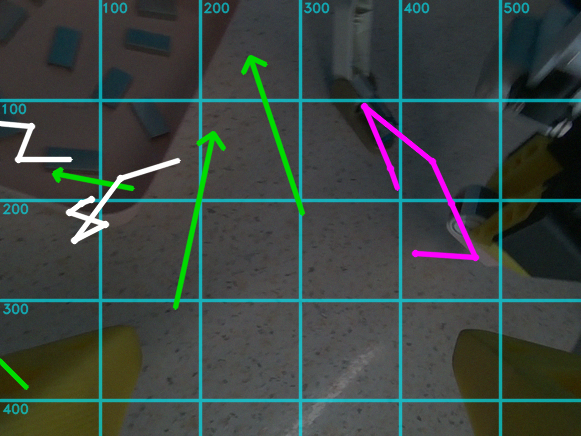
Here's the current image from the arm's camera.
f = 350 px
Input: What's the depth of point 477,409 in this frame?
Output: 8.2 centimetres
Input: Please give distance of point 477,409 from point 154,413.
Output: 15.7 centimetres
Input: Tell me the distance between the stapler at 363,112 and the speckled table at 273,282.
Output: 14.7 centimetres
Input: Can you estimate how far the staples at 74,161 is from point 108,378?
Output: 15.2 centimetres
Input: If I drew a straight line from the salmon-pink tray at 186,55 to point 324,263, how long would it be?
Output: 17.0 centimetres
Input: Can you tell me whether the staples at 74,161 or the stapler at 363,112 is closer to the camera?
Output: the staples
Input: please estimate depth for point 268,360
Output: 20.5 centimetres
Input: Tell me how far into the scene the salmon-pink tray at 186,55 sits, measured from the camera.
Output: 23.9 centimetres
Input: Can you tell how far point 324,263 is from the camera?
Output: 23.6 centimetres
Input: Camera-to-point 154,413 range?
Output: 17.8 centimetres
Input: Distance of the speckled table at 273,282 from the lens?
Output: 22.0 centimetres
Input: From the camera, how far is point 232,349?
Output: 20.0 centimetres
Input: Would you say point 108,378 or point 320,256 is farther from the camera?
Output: point 320,256
